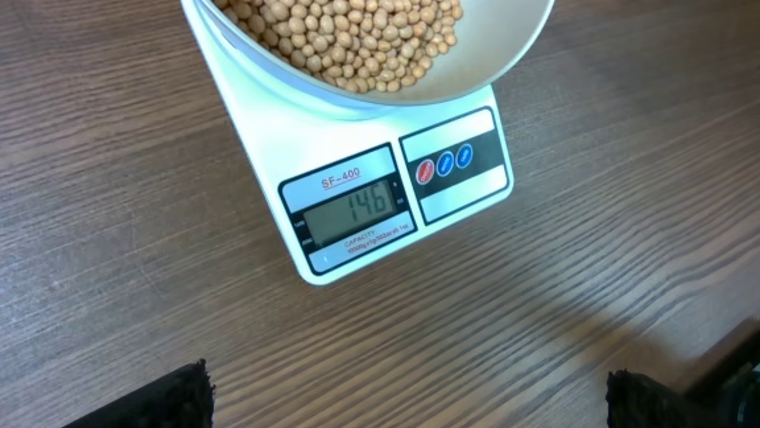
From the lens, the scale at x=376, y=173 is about 24cm away.
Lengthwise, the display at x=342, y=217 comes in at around 5cm.
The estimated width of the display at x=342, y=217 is 2cm.
